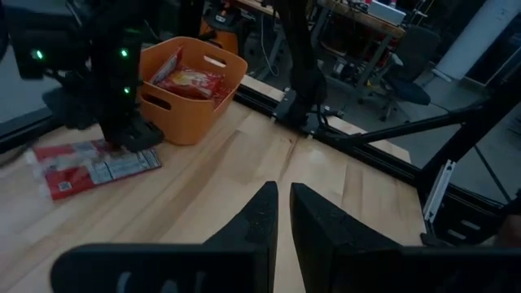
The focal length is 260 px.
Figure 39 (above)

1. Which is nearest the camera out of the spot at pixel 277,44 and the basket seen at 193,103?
I'd say the basket seen at 193,103.
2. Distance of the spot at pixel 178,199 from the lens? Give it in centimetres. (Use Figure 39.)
Around 42.7 centimeters.
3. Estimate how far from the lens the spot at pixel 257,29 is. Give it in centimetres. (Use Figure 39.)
Roughly 320.3 centimeters from the viewpoint.
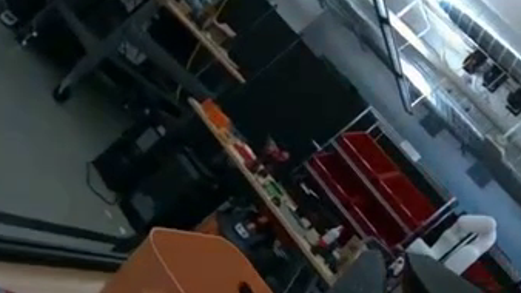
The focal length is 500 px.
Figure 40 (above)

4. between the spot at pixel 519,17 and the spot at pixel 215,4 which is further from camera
The spot at pixel 215,4 is farther.
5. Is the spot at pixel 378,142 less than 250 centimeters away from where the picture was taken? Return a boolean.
False
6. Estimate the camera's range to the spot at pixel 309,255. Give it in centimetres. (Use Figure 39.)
7.9 centimeters from the camera.
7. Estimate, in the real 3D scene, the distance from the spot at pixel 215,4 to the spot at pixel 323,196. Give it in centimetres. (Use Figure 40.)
My estimate is 188.4 centimeters.
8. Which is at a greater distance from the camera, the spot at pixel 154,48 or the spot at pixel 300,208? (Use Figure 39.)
That would be the spot at pixel 154,48.
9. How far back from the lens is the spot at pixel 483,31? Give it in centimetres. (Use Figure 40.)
377.1 centimeters, roughly.
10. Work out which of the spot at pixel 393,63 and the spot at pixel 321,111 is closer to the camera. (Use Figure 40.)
The spot at pixel 321,111 is closer.
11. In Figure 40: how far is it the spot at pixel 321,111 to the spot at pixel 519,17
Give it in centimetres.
Close to 172.6 centimeters.
